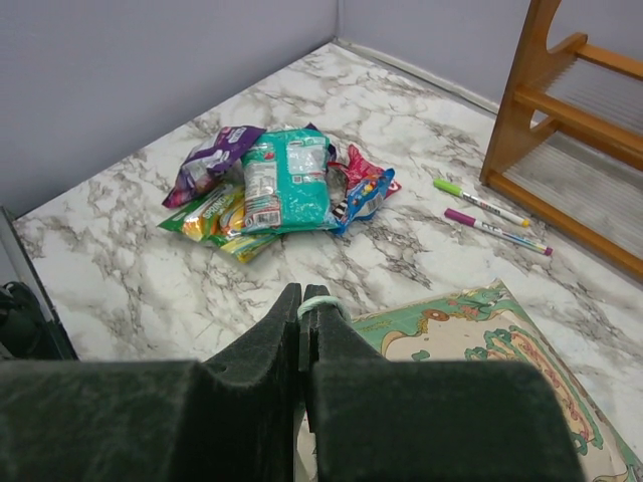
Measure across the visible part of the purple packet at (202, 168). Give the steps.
True span ≈ 16.9 cm
Edges: (167, 207), (242, 125)
Span in pixels = √((242 − 167)² + (207 − 125)²) = 111 px
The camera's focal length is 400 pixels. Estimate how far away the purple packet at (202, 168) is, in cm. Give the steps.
Distance from the camera = focal length × true span / span in pixels = 400 × 16.9 / 111 = 60.9 cm
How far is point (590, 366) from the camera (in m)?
0.415
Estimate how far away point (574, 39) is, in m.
0.474
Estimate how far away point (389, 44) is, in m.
0.801
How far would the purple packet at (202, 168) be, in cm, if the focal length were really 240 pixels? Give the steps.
Distance from the camera = focal length × true span / span in pixels = 240 × 16.9 / 111 = 36.5 cm
